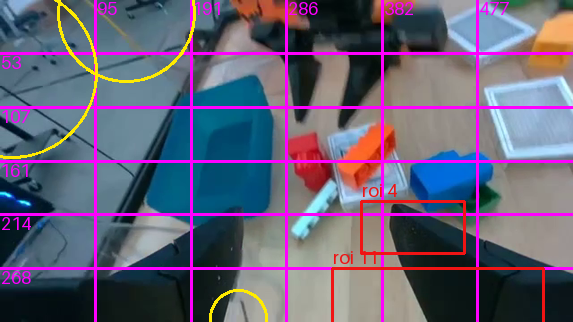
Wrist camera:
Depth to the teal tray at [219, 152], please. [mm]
about 419 millimetres
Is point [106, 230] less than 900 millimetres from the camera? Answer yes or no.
yes
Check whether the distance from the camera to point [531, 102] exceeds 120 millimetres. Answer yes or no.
yes
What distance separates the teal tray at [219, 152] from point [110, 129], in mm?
about 2490 millimetres
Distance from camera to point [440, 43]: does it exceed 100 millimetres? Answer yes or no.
yes
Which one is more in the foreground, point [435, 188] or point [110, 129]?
point [435, 188]
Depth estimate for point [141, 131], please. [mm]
about 2244 millimetres
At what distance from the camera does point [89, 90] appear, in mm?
about 3129 millimetres
